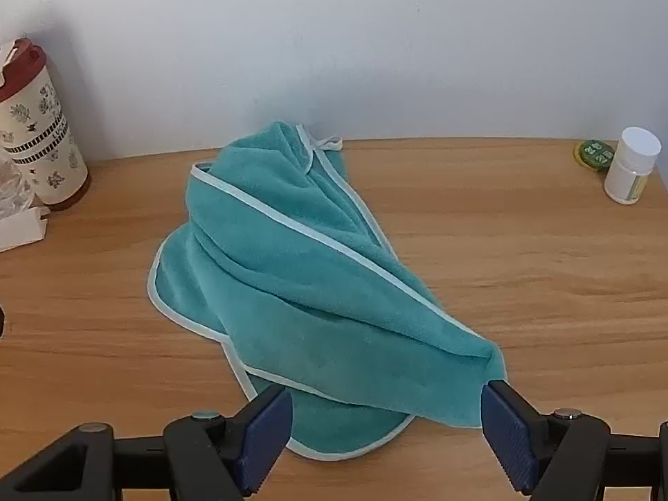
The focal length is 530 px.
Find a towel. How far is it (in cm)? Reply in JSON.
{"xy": [318, 302], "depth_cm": 39.2}
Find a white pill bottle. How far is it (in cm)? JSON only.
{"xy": [633, 167], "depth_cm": 43.5}
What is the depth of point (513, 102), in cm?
49.4
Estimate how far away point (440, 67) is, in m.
0.464
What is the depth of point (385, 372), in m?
0.374
